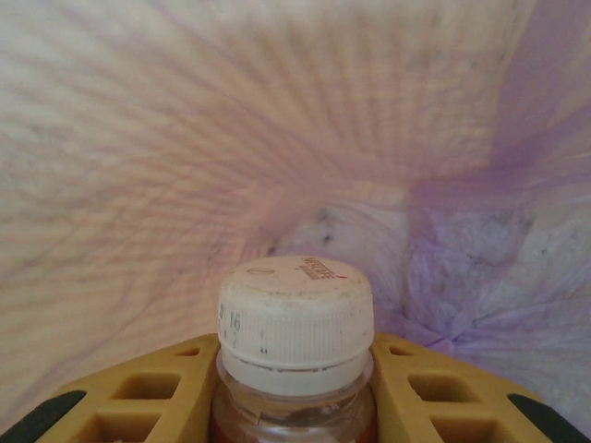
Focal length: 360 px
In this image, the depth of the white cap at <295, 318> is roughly 7 cm.
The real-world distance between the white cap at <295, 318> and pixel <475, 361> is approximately 14 cm.
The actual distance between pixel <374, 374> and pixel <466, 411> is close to 2 cm.
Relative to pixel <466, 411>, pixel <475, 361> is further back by 11 cm.
